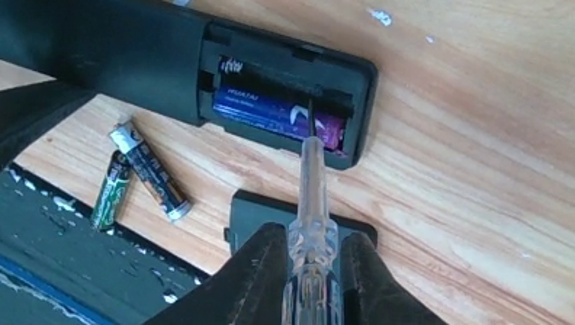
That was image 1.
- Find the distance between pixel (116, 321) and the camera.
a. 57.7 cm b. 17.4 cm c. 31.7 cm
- c
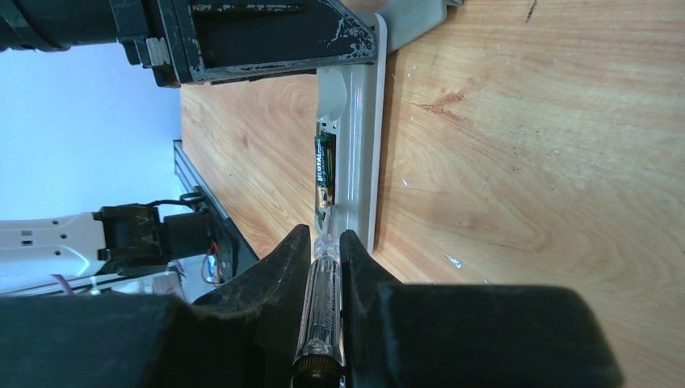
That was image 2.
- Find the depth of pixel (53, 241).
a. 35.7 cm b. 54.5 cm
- a
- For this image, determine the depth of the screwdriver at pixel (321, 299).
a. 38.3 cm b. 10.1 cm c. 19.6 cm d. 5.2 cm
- b
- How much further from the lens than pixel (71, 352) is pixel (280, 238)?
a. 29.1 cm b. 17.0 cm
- a
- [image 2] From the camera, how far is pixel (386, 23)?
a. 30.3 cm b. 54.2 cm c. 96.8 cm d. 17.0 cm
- d
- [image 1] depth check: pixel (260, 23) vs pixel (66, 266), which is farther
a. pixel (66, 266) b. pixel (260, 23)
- a
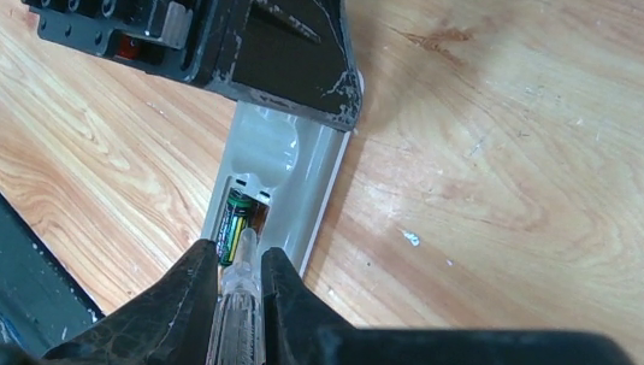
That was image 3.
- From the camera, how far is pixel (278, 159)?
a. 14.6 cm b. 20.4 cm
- b
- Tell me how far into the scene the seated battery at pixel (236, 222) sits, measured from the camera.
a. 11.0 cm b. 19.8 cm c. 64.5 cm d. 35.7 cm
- b
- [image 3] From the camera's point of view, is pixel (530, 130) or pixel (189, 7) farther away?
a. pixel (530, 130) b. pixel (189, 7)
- a
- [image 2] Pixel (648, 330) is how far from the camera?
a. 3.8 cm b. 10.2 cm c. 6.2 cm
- b
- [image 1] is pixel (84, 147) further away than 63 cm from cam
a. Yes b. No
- b
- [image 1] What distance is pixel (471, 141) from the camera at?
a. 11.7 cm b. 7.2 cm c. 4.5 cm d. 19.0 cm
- d
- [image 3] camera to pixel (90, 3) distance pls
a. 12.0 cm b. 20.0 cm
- a
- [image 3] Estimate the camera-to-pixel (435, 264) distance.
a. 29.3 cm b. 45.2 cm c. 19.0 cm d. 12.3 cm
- c
